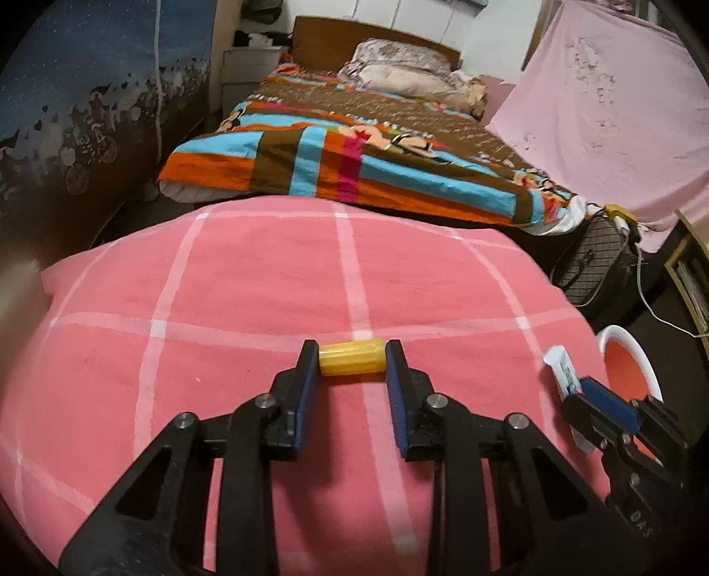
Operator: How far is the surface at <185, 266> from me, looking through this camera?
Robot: From the lens, the surface at <185, 266> is about 5.7 in away.
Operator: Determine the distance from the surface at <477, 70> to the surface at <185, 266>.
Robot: The vector from the surface at <477, 70> to the surface at <185, 266> has a length of 98.7 in.
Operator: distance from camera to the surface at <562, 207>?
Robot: From the lens, the surface at <562, 207> is about 24.5 in away.
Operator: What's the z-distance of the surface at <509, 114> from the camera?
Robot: The distance between the camera and the surface at <509, 114> comes out to 48.8 in.
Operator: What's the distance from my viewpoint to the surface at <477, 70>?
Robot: The depth of the surface at <477, 70> is 60.8 in.
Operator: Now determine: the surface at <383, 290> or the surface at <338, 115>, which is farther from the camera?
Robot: Out of the surface at <383, 290> and the surface at <338, 115>, the one further from the camera is the surface at <338, 115>.
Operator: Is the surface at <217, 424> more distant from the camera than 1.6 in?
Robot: yes
